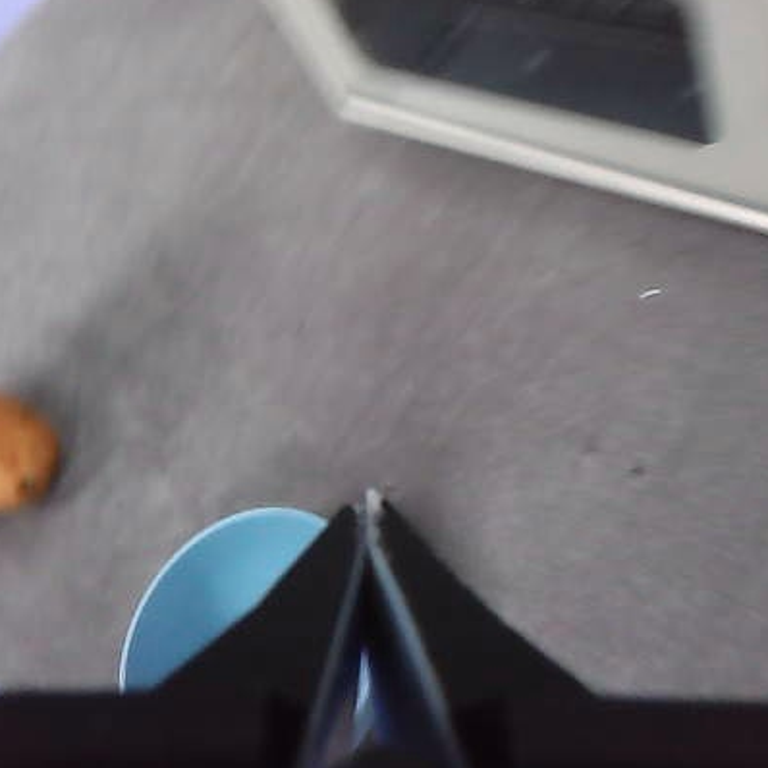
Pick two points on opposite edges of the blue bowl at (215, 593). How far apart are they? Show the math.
Actual size ~ 10.0 cm
Opposite edges: (118, 677), (287, 508)
Apparent size = sqrt((287 - 118)**2 + (677 - 508)**2) = 239 px
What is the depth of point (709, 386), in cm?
39.8
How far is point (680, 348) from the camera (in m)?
0.414
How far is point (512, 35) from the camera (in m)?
0.406
